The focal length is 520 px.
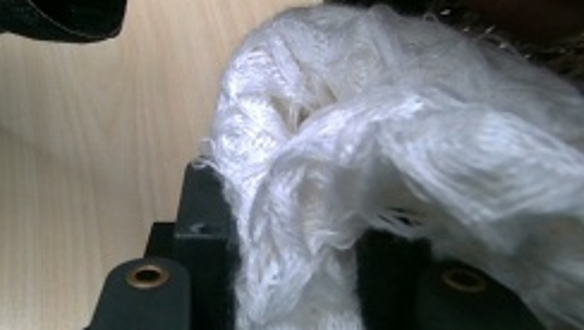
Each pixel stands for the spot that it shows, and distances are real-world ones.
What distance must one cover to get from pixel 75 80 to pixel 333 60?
0.20 meters

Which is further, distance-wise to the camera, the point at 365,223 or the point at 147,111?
the point at 147,111

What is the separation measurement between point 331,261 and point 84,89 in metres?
0.20

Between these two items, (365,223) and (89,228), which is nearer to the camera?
(365,223)

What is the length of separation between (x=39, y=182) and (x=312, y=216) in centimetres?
17.1

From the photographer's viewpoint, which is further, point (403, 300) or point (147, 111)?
point (147, 111)

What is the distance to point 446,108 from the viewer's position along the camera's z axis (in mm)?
69

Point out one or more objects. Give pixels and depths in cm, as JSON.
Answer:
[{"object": "cloth", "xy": [436, 156], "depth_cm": 6.7}]

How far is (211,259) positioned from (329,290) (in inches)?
0.69

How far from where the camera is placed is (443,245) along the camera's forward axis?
0.250ft

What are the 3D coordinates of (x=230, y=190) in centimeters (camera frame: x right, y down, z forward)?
(-1.0, 0.4, 8.3)

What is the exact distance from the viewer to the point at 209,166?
8.9cm

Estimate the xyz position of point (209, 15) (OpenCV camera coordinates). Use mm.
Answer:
(-48, -86, 294)

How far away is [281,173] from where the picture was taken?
0.08 meters

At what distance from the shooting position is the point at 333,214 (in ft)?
0.25

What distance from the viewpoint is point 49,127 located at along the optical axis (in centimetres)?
22.5

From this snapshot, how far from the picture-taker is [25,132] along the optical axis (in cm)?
22.2

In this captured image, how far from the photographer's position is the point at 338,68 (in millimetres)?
82
